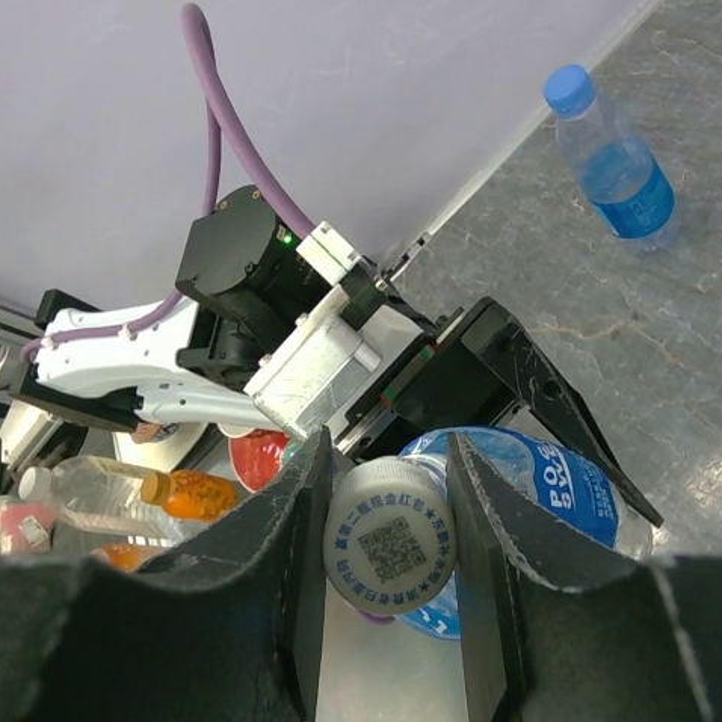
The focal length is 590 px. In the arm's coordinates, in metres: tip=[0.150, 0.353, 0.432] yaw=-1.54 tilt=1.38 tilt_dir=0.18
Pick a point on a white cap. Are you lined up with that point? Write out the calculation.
White cap: pixel (388, 538)
Going straight down, the gripper lands at: (720, 582)
Gap right in the picture ≈ 0.016 m, ignoring height (the point only appears left of the landing spot because of the viewpoint)
Gap up in the picture ≈ -0.028 m, ignoring height (the point only appears above the landing spot because of the viewpoint)
Picture right, in the arm's axes = (cos(yaw), sin(yaw)) = (cos(-1.54), sin(-1.54)) = (0.031, -1.000)
Picture up, in the arm's axes = (-sin(yaw), cos(yaw)) = (1.000, 0.031)
Move = gap right × picture right + gap up × picture up = 0.016 × (0.031, -1.000) + (-0.028) × (1.000, 0.031) = (-0.028, -0.017) m
New position = tip + move = (0.150, 0.353) + (-0.028, -0.017) = (0.122, 0.336) m
Length of the move = √((-0.028)² + (-0.017)²) = 0.033 m
Lined up (within 0.02 m)? 0.033 ≥ 0.02, so no
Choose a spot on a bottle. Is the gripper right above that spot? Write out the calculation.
Bottle: pixel (620, 175)
Going straight down, the gripper lands at: (720, 582)
Gap right in the picture ≈ 0.017 m, ignoring height (the point only appears left of the landing spot because of the viewpoint)
Gap up in the picture ≈ 0.297 m
Picture right, in the arm's axes = (cos(yaw), sin(yaw)) = (cos(-1.54), sin(-1.54)) = (0.031, -1.000)
Picture up, in the arm's axes = (-sin(yaw), cos(yaw)) = (1.000, 0.031)
Move = gap right × picture right + gap up × picture up = 0.017 × (0.031, -1.000) + 0.297 × (1.000, 0.031) = (0.298, -0.008) m
New position = tip + move = (0.150, 0.353) + (0.298, -0.008) = (0.448, 0.345) m
Length of the move = √(0.298² + (-0.008)²) = 0.298 m
Lined up (within 0.02 m)? 0.298 ≥ 0.02, so no
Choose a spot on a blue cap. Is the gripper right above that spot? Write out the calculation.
Blue cap: pixel (570, 88)
Going straight down, the gripper lands at: (720, 582)
Gap right in the picture ≈ 0.015 m, ignoring height (the point only appears left of the landing spot because of the viewpoint)
Gap up in the picture ≈ 0.310 m
Picture right, in the arm's axes = (cos(yaw), sin(yaw)) = (cos(-1.54), sin(-1.54)) = (0.031, -1.000)
Picture up, in the arm's axes = (-sin(yaw), cos(yaw)) = (1.000, 0.031)
Move = gap right × picture right + gap up × picture up = 0.015 × (0.031, -1.000) + 0.310 × (1.000, 0.031) = (0.310, -0.005) m
New position = tip + move = (0.150, 0.353) + (0.310, -0.005) = (0.460, 0.348) m
Length of the move = √(0.310² + (-0.005)²) = 0.310 m
Lined up (within 0.02 m)? 0.310 ≥ 0.02, so no
